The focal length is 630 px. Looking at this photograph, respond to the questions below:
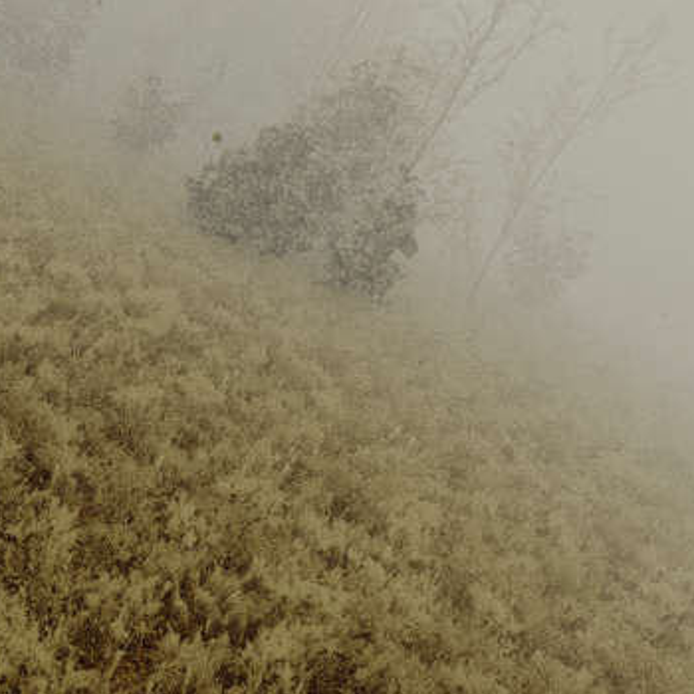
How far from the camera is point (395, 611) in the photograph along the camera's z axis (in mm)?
5813

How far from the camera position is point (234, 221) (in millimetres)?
17361

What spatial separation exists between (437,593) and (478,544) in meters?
0.83

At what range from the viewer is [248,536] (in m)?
5.76

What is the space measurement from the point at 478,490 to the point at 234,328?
4.68 meters

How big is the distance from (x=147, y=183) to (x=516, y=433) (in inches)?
519

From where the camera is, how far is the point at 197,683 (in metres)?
4.38

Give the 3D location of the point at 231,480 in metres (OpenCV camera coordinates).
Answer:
(-1.07, 1.18, 5.97)

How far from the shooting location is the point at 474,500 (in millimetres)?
8353

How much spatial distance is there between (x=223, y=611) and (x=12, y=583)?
5.21 ft

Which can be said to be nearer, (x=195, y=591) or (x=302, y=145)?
(x=195, y=591)

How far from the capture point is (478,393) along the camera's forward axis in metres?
13.1

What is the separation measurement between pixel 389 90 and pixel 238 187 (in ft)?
15.8

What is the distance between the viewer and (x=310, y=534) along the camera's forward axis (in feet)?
20.1

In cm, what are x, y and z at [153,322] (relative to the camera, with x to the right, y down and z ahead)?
(-262, -37, 847)

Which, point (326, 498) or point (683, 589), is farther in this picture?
point (683, 589)

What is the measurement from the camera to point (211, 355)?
29.2 ft

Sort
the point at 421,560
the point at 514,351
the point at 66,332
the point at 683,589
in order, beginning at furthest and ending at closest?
the point at 514,351 > the point at 683,589 > the point at 66,332 > the point at 421,560

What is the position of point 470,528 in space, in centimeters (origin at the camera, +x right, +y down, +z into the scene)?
(132, 190, 739)

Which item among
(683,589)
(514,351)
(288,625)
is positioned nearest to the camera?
(288,625)

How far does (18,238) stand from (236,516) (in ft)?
22.8

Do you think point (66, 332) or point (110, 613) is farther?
point (66, 332)
